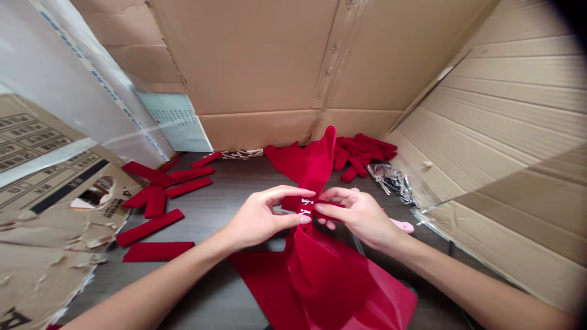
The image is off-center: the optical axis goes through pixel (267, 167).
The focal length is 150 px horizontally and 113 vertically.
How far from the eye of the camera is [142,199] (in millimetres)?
302

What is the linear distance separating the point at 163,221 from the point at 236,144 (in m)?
0.338

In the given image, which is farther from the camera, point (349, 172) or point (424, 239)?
point (349, 172)

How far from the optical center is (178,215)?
297 mm

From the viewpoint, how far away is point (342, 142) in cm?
49.9

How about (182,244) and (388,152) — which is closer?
(182,244)

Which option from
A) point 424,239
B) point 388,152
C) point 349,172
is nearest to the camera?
point 424,239

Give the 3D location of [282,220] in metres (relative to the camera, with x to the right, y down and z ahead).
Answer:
(0.019, 0.089, 0.187)

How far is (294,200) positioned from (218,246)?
0.400ft

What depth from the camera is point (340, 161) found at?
453 millimetres

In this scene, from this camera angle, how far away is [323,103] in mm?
426

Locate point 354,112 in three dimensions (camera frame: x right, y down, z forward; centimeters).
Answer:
(26.9, -22.5, 45.8)

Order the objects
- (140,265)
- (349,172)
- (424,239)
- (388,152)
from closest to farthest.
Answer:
(140,265)
(424,239)
(349,172)
(388,152)

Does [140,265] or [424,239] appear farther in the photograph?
[424,239]

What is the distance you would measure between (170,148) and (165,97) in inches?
8.73

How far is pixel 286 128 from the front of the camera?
1.534 ft

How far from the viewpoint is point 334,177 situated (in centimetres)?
41.1

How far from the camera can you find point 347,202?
9.13 inches

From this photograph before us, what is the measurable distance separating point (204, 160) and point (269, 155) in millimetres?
206

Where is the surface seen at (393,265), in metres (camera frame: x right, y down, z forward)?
(0.195, 0.202, 0.230)

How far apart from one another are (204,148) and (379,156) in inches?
22.09

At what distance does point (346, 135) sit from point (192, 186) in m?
0.531

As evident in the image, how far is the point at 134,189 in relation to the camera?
1.104ft
